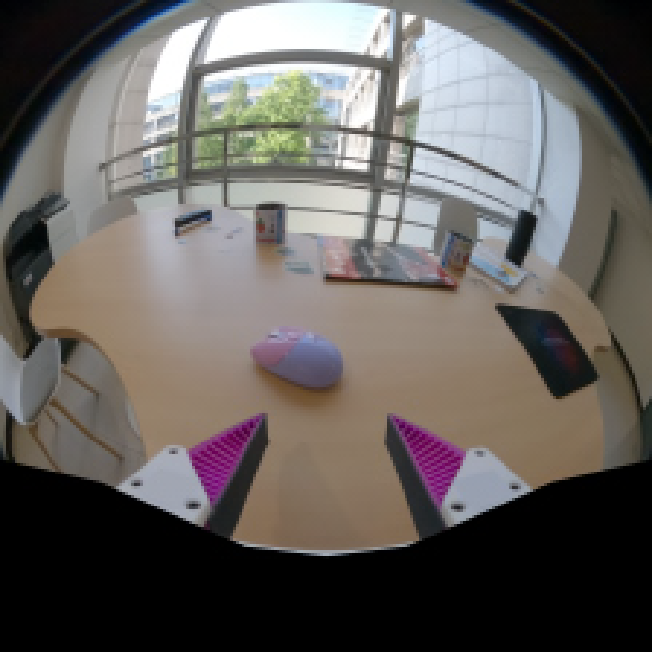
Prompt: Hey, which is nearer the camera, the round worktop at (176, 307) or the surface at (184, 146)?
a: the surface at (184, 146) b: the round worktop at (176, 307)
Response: b: the round worktop at (176, 307)

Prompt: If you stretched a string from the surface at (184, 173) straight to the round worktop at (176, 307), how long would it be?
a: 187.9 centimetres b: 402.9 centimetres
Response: a: 187.9 centimetres

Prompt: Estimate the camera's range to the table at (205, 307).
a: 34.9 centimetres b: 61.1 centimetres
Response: a: 34.9 centimetres

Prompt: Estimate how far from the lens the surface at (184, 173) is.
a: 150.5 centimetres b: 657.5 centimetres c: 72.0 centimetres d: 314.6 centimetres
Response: a: 150.5 centimetres

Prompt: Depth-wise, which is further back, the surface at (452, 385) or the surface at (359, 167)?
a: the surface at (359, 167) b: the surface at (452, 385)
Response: a: the surface at (359, 167)

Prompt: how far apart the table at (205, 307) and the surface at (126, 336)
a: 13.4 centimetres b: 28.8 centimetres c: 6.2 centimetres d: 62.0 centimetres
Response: a: 13.4 centimetres

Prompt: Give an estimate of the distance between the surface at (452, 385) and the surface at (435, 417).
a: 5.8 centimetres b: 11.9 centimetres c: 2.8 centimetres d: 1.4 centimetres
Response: a: 5.8 centimetres

